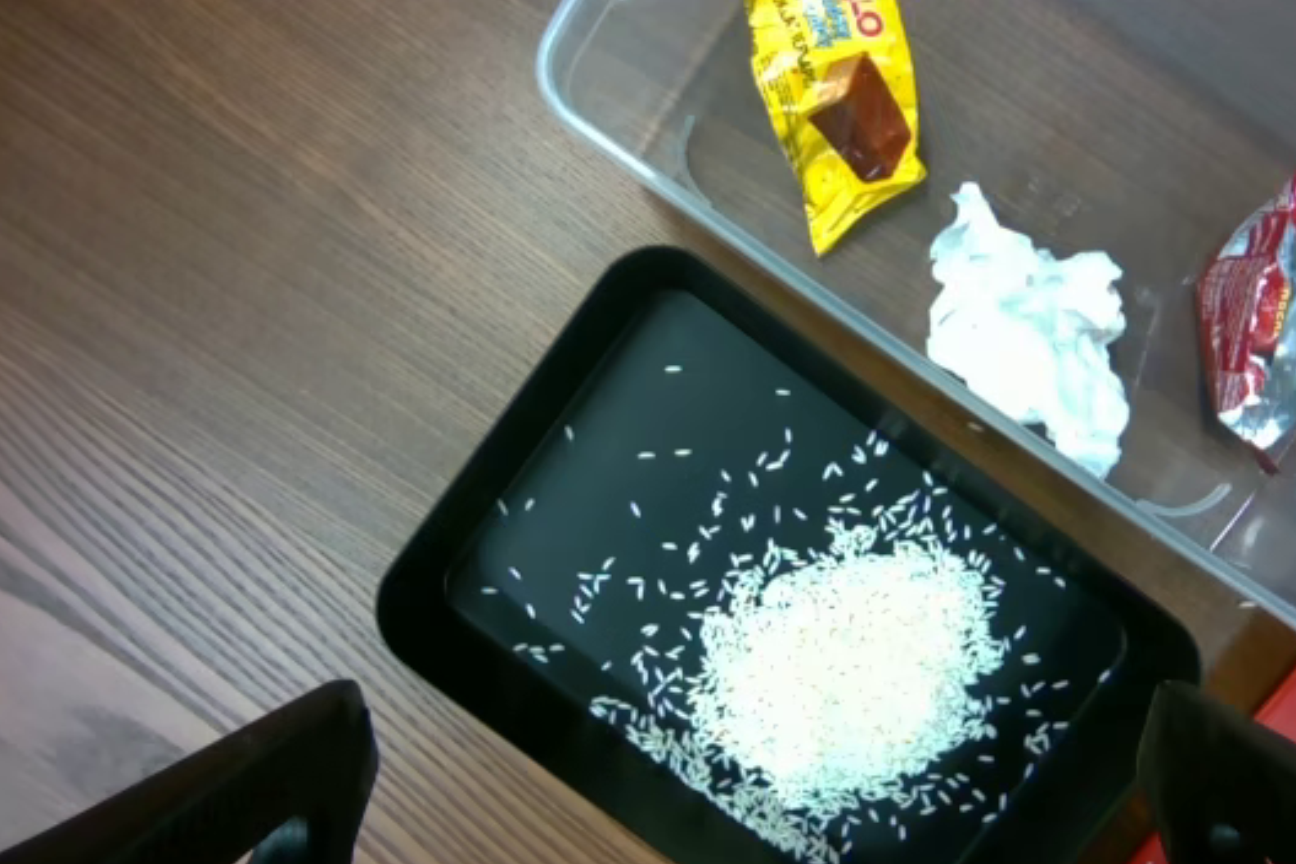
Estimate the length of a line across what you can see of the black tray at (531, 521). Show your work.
Actual size ≈ 20.2 cm
Edges: (640, 833), (934, 442)
Apparent size = √((934 − 640)² + (833 − 442)²) = 489 px
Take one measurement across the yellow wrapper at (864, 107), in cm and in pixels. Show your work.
Actual size ≈ 5.4 cm
Edges: (773, 128), (917, 96)
Apparent size = √((917 − 773)² + (128 − 96)²) = 148 px
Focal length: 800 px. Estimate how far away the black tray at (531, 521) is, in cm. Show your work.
Distance from the camera = focal length × actual size / apparent size = 800 × 20.2 / 489 = 33.0 cm
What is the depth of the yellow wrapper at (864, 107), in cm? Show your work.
Distance from the camera = focal length × actual size / apparent size = 800 × 5.4 / 148 = 29.2 cm
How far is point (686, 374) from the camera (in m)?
0.330
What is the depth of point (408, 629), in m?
0.325
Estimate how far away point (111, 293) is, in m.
0.336
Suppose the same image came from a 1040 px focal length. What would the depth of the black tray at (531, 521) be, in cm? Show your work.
Distance from the camera = focal length × actual size / apparent size = 1040 × 20.2 / 489 = 43.0 cm
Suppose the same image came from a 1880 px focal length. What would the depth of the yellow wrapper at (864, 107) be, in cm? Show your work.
Distance from the camera = focal length × actual size / apparent size = 1880 × 5.4 / 148 = 68.6 cm
